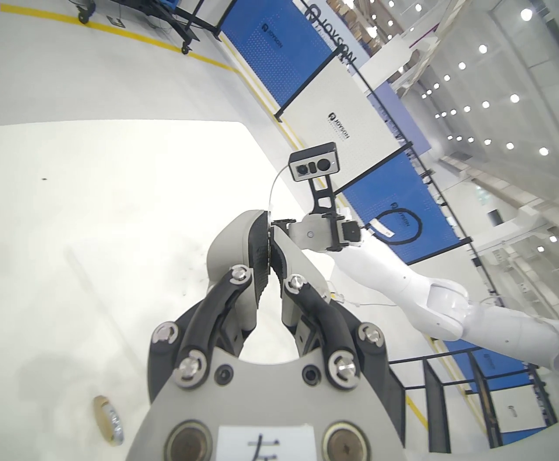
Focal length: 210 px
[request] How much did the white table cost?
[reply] I can't tell the table's price from a photo.
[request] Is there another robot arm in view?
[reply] Yes, a white one.
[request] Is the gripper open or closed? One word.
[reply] Closed
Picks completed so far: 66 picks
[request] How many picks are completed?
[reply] 66 picks
[request] Please estimate how far the spot at (107, 420) lies from the surface at (165, 39).
[reply] 268 cm.
